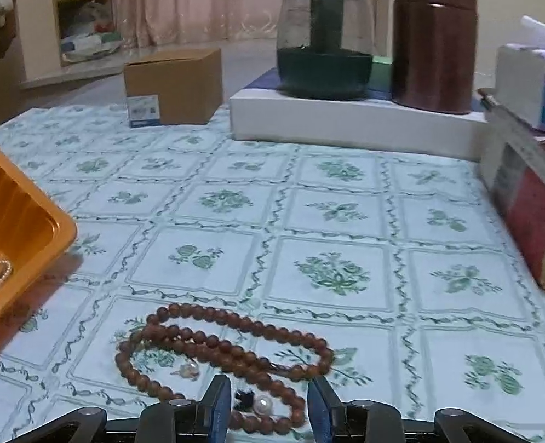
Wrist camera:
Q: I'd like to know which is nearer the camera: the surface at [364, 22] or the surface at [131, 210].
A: The surface at [131, 210].
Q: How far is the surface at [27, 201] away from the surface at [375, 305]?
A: 26.1 centimetres.
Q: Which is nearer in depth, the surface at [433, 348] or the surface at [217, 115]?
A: The surface at [433, 348].
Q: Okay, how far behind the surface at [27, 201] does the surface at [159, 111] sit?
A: 31.2 centimetres.
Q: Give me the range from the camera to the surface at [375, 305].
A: 25.0 centimetres.
